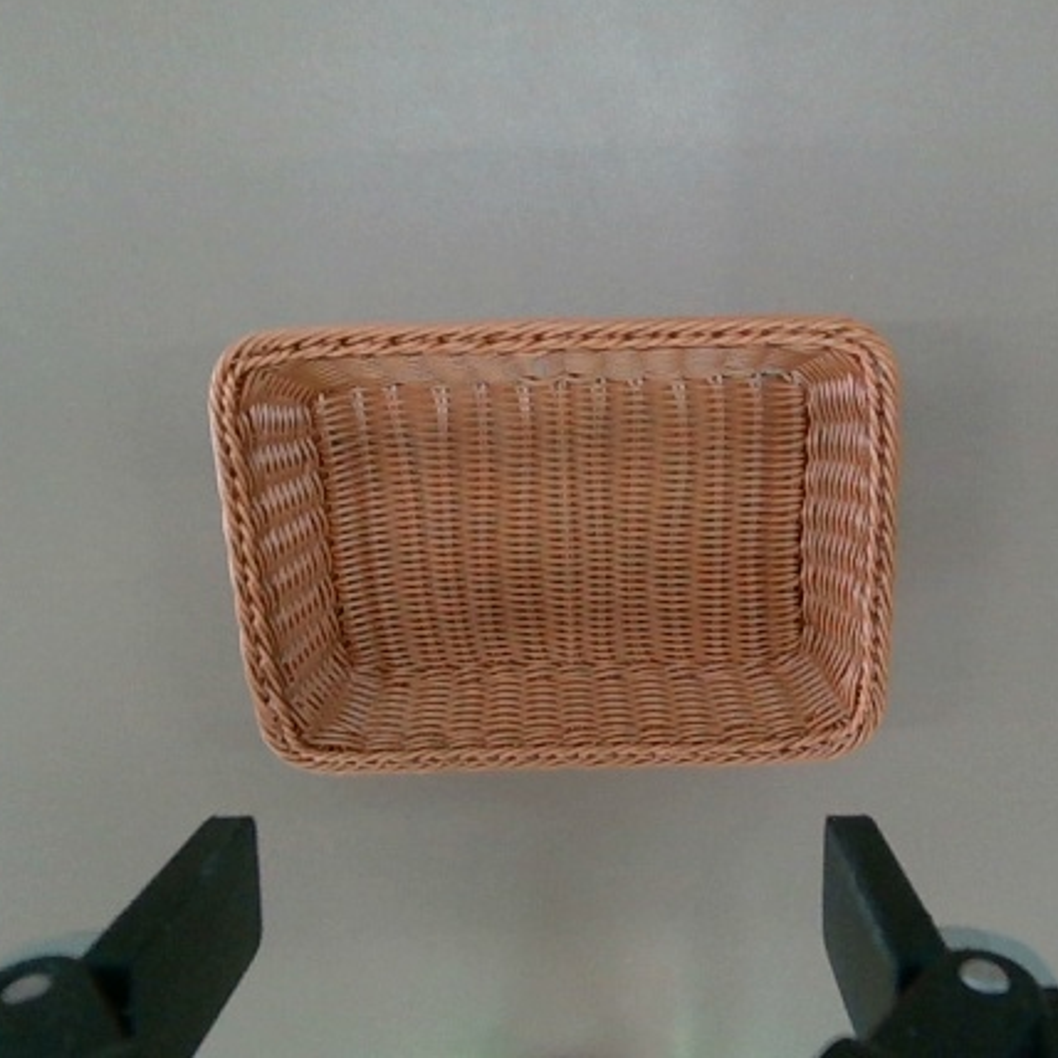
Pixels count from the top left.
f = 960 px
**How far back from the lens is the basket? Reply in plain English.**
55cm from the camera.

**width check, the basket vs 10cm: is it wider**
Yes

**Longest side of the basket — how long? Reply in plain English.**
around 34cm

